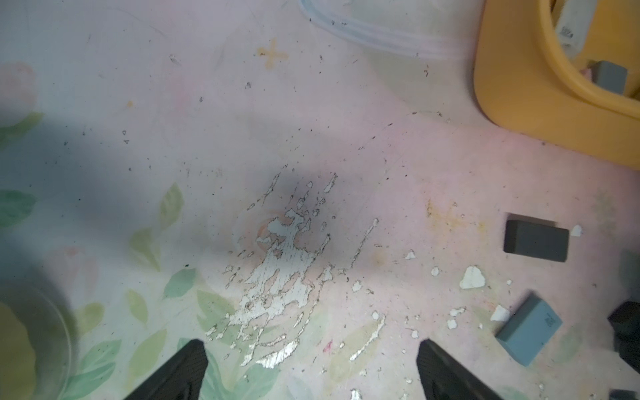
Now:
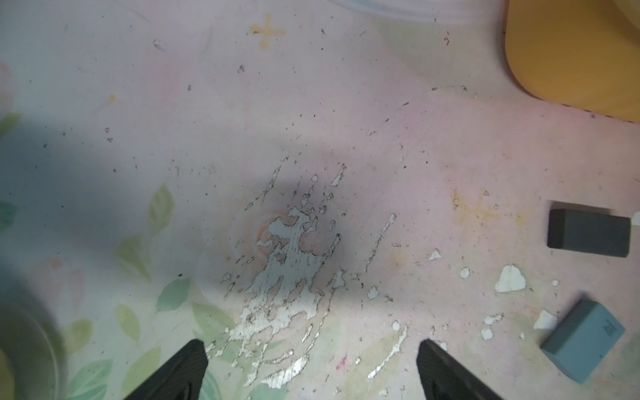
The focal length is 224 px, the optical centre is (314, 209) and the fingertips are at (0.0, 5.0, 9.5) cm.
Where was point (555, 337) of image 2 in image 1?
[507, 328]
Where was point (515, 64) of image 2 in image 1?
[481, 96]
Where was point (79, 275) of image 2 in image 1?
[93, 262]
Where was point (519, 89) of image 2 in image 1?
[484, 117]
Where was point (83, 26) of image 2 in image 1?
[105, 37]
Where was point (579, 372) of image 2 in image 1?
[525, 357]
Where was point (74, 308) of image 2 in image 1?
[87, 293]
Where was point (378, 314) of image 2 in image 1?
[361, 305]
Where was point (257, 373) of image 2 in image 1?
[253, 354]
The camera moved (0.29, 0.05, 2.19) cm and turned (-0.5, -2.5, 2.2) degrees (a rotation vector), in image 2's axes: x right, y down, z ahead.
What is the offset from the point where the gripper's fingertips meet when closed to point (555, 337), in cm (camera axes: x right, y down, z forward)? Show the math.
Same point in image 1: (507, 328)
Lens distortion: small
Without the rotation = (507, 328) rotated by (0.5, 2.5, -2.2) degrees = (528, 322)
Shift in x = 528 - 555 = -27 px
Pixels from centre = 528 - 314 = 214 px
Depth = (focal length * move right - pixels from centre * move ahead) / shift = (224 * 0.29 - 214 * 2.19) / (-27) = (64.96 - 468.66) / (-27) = -403.7 / (-27) = 15.0 cm
Right of the camera ≈ 16.2 cm
Down from the camera ≈ 8.0 cm
Offset = (right, down, depth) - fingertips = (16.2, 8.0, 15.0) - (0.0, 5.0, 9.5) = (16.2, 3.0, 5.5) cm
If I closed now, would that point be between the fingertips? no
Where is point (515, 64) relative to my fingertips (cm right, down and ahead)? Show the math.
Same point in image 1: (481, 96)
Lens distortion: small
Without the rotation = (481, 96) rotated by (0.5, 2.5, -2.2) degrees = (493, 83)
Shift in x = 493 - 515 = -22 px
Pixels from centre = 493 - 314 = 179 px
Depth = (focal length * move right - pixels from centre * move ahead) / shift = (224 * 0.29 - 179 * 2.19) / (-22) = (64.96 - 392.01) / (-22) = -327.05 / (-22) = 14.9 cm
Right of the camera ≈ 13.4 cm
Down from the camera ≈ -9.1 cm
Offset = (right, down, depth) - fingertips = (13.4, -9.1, 14.9) - (0.0, 5.0, 9.5) = (13.4, -14.1, 5.4) cm
If I closed now, would that point be between the fingertips? no
